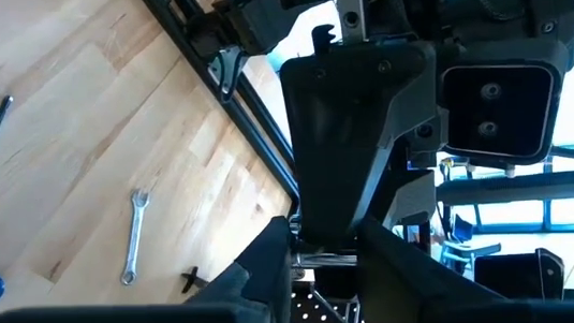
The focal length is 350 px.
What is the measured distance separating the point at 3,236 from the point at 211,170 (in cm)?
27.4

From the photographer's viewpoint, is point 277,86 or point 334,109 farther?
point 277,86

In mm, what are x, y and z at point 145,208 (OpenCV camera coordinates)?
(-175, 59, 430)

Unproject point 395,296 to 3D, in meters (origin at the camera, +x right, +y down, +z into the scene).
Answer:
(0.022, 0.027, 0.068)

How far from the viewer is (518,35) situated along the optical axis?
0.591ft

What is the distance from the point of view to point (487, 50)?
156 mm

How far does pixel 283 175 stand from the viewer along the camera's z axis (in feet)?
2.245

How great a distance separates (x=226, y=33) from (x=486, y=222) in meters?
4.379

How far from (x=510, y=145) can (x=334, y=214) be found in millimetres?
108

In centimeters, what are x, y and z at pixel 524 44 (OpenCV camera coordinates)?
(10.6, -5.2, 15.4)

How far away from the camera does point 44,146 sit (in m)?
0.343

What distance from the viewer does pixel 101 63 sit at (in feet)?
1.328

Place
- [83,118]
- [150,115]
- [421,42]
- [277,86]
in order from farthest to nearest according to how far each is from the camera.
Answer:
[277,86] > [150,115] > [83,118] > [421,42]

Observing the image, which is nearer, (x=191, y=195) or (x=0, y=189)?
(x=0, y=189)

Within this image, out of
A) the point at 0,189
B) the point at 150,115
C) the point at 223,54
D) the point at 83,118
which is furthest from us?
the point at 223,54

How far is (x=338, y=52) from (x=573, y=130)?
421.4 cm

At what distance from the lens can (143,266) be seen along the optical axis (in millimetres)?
417

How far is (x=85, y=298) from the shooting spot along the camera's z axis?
356 millimetres

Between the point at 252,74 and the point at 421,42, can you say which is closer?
the point at 421,42

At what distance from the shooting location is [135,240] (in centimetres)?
40.9

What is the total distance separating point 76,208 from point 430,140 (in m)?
0.353

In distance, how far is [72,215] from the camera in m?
0.356

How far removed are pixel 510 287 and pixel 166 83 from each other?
17.70 inches
